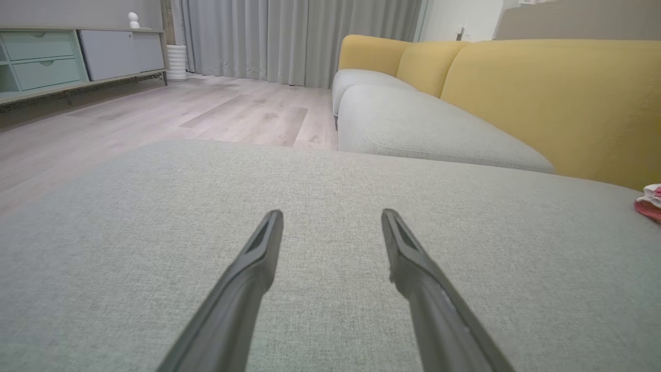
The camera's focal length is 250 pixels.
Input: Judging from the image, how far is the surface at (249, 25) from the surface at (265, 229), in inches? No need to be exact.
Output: 156 inches.
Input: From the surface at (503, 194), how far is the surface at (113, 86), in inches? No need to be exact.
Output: 125 inches.
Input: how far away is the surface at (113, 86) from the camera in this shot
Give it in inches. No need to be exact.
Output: 90 inches.
